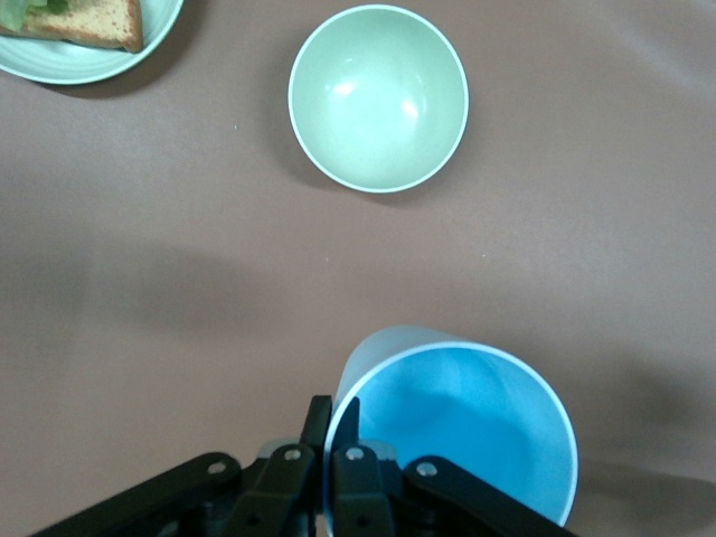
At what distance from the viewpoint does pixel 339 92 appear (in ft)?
1.178

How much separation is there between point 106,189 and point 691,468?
64.0 centimetres

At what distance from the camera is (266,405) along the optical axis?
0.403 meters

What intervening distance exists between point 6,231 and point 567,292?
503 mm

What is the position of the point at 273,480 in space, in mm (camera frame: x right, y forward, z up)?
(-21, 103, -49)

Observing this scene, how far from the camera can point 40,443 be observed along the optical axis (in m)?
0.386

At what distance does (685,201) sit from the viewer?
1.373 ft

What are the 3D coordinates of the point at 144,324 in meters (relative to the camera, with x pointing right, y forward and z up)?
(-0.191, 0.381, -0.046)

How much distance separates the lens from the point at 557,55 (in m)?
0.386

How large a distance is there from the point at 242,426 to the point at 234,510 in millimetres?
339

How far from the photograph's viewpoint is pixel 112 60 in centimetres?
34.1

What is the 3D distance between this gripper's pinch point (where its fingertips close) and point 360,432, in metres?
0.046

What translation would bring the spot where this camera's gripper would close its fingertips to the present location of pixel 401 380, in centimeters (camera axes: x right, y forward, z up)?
(3.0, 5.0, 0.9)

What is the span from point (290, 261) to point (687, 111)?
0.398 metres

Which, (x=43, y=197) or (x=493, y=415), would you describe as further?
(x=43, y=197)

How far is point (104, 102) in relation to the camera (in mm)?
353

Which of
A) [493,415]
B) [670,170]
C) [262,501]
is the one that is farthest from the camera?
[670,170]

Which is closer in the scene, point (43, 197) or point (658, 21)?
point (43, 197)

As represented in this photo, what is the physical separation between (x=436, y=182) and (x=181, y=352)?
27.6cm

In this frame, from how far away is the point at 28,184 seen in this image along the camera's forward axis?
1.166ft

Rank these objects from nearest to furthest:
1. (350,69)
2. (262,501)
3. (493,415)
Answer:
(262,501), (493,415), (350,69)

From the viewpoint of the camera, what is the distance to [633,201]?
16.26 inches

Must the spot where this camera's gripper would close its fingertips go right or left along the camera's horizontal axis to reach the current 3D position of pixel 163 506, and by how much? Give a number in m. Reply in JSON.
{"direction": "left", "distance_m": 0.034}

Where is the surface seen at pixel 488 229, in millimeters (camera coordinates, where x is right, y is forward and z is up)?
(117, 402, 40)

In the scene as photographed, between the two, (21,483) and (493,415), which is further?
(21,483)

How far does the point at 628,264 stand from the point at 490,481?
342 mm

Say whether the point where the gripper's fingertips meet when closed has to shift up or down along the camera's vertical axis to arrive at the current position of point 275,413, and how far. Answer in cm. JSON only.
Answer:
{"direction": "down", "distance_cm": 6.9}
